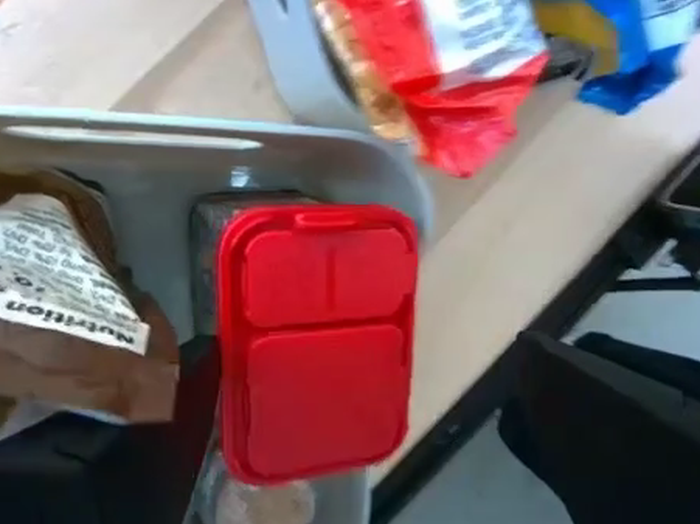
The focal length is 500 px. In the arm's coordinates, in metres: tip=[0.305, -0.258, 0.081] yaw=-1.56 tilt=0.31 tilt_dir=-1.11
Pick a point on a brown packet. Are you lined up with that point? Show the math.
Brown packet: at (5, 278)
Spot straight below the gripper: (366, 350)
Gap right in the picture ≈ -0.067 m
Gap up in the picture ≈ 0.022 m
Picture right, in the arm's axes = (cos(yaw), sin(yaw)) = (cos(-1.56), sin(-1.56)) = (0.011, -1.000)
Picture up, in the arm's axes = (-sin(yaw), cos(yaw)) = (1.000, 0.011)
Move = gap right × picture right + gap up × picture up = -0.067 × (0.011, -1.000) + 0.022 × (1.000, 0.011) = (0.021, 0.067) m
New position = tip + move = (0.305, -0.258) + (0.021, 0.067) = (0.326, -0.191) m
Distance to move = √(0.021² + 0.067²) = 0.070 m
Lined up (within 0.02 m)? 0.070 ≥ 0.02, so no
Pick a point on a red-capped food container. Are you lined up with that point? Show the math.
Red-capped food container: at (315, 259)
Spot straight below the gripper: (366, 350)
Gap right in the picture ≈ -0.011 m
Gap up in the picture ≈ 0.020 m
Picture right, in the arm's axes = (cos(yaw), sin(yaw)) = (cos(-1.56), sin(-1.56)) = (0.011, -1.000)
Picture up, in the arm's axes = (-sin(yaw), cos(yaw)) = (1.000, 0.011)
Move = gap right × picture right + gap up × picture up = -0.011 × (0.011, -1.000) + 0.020 × (1.000, 0.011) = (0.020, 0.011) m
New position = tip + move = (0.305, -0.258) + (0.020, 0.011) = (0.325, -0.247) m
Distance to move = √(0.020² + 0.011²) = 0.023 m
Lined up (within 0.02 m)? 0.023 ≥ 0.02, so no
